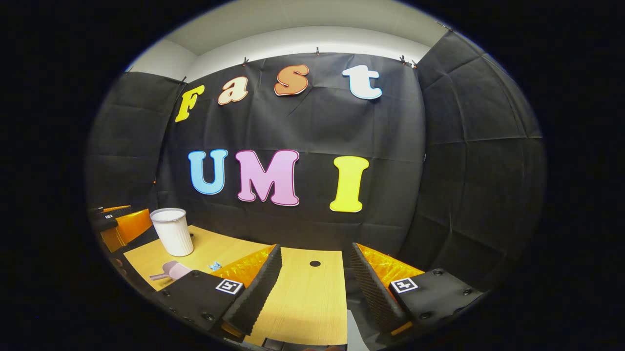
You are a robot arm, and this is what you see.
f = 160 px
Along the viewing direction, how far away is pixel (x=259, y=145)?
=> 31.8 inches from the camera.
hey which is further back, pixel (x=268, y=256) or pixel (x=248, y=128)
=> Pixel (x=248, y=128) sits farther back.
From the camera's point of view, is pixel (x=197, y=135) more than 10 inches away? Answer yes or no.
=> Yes.
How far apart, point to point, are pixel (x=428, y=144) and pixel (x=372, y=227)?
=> 24.5 inches or so.
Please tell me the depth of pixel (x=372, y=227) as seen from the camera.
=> 30.8 inches or so.
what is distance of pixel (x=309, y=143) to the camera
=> It's 31.0 inches away.
